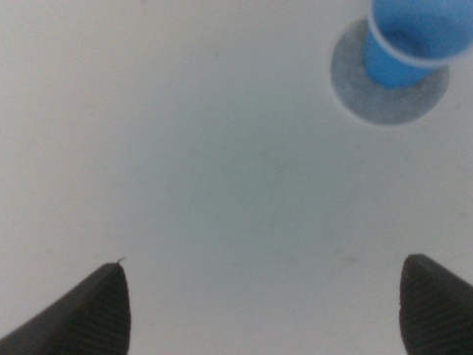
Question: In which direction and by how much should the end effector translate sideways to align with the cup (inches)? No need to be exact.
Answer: 5 to the right

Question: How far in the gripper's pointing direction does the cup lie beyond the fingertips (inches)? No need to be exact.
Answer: 10

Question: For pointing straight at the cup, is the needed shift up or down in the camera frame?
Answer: up

